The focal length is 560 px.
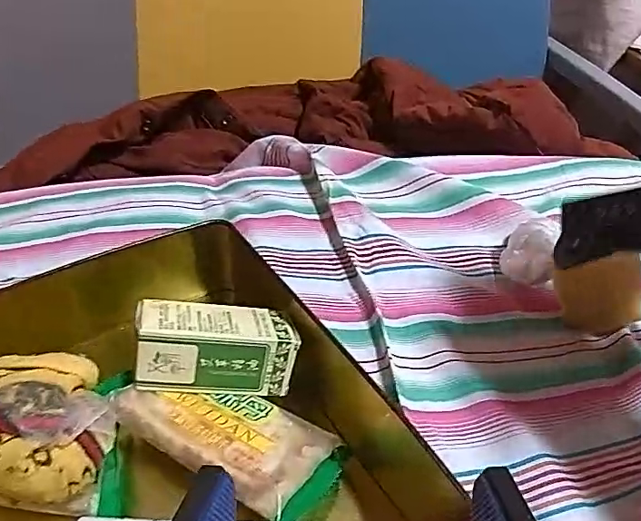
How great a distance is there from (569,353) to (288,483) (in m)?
0.20

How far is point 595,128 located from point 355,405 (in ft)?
2.96

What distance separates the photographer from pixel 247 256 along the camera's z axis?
0.29 m

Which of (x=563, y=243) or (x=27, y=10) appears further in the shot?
(x=27, y=10)

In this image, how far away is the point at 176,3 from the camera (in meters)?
0.83

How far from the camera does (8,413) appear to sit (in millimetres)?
172

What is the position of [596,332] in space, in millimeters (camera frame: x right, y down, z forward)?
(177, 43, 327)

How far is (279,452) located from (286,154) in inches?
12.41

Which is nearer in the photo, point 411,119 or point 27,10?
point 411,119

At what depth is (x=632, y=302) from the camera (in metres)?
0.31

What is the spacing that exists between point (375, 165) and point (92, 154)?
1.149 ft

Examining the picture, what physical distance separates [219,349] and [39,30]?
841 mm

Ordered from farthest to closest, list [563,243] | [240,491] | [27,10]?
[27,10], [563,243], [240,491]

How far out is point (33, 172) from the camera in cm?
61.6

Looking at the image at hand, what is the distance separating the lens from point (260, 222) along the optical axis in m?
0.39

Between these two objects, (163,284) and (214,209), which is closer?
(163,284)

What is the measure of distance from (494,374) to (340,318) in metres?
0.09

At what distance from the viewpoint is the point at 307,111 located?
799 millimetres

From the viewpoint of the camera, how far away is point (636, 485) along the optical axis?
23.5cm

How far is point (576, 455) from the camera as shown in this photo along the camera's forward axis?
25.1cm

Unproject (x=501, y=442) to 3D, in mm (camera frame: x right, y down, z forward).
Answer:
(89, 88, 254)

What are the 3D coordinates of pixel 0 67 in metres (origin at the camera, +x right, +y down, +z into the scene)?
(-0.555, -0.350, 0.822)

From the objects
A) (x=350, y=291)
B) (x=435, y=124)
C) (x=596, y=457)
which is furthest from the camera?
(x=435, y=124)
